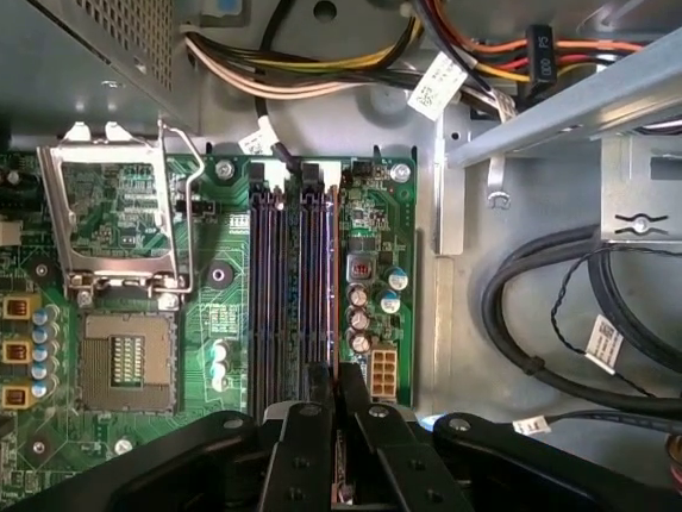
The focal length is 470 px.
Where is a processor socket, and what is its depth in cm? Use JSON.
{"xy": [125, 357], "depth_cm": 19.6}
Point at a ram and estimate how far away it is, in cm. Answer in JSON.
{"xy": [333, 299], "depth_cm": 18.4}
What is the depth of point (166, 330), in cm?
19.5
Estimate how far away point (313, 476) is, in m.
0.082
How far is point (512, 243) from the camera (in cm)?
20.7
